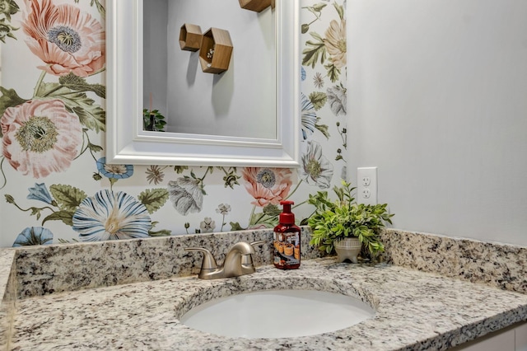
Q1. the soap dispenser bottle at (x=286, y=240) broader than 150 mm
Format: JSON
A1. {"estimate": false}

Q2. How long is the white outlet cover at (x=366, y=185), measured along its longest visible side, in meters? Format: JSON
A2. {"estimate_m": 0.108}

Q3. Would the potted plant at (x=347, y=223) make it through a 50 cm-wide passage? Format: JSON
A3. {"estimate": true}

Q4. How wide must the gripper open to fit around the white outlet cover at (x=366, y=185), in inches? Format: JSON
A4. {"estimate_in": 2.3}

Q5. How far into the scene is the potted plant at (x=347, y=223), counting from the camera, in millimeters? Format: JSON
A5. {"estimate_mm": 1375}

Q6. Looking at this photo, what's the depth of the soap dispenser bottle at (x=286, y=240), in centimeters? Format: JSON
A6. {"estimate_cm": 132.2}

